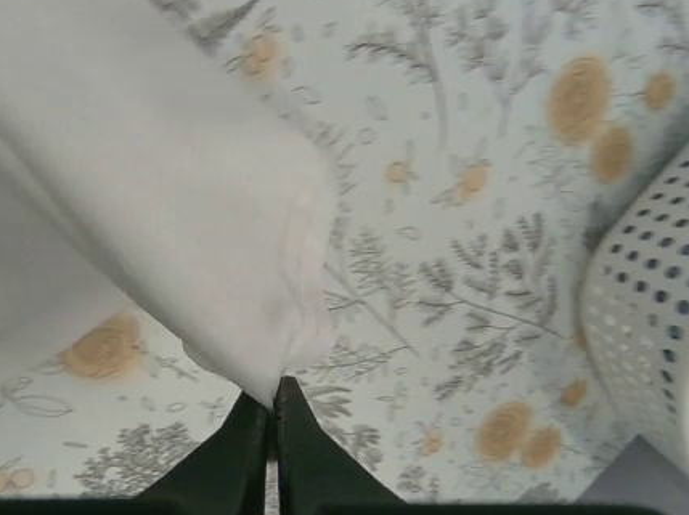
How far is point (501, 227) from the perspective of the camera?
1.028 feet

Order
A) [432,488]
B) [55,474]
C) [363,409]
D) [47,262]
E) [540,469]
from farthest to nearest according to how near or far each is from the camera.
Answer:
[540,469]
[432,488]
[363,409]
[55,474]
[47,262]

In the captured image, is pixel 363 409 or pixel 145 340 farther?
pixel 363 409

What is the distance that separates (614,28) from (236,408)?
10.77 inches

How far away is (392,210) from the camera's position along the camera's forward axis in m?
0.277

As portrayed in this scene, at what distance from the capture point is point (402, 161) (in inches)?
10.69

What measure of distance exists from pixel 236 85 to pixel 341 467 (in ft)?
0.532

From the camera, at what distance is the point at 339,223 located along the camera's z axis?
0.869 feet

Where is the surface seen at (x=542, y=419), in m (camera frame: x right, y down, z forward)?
(0.117, 0.097, 0.382)

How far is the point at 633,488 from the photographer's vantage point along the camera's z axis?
0.450 metres

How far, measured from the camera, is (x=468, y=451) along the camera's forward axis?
1.174 ft

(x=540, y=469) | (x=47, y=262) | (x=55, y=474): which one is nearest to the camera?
(x=47, y=262)

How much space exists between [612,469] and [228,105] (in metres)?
0.383

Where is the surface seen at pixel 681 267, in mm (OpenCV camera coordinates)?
(149, 5, 295)

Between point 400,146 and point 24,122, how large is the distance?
154 mm

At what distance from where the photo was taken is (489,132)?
29.1 centimetres

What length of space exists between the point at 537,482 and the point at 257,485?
1.203ft

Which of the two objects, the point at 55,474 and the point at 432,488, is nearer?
the point at 55,474

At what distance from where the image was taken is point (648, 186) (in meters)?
0.359

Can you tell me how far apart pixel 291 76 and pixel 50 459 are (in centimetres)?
17.3

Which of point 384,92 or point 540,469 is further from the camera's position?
point 540,469

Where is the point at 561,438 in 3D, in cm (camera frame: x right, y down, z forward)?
(13.4, 11.3, 40.0)

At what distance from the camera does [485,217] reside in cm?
30.6
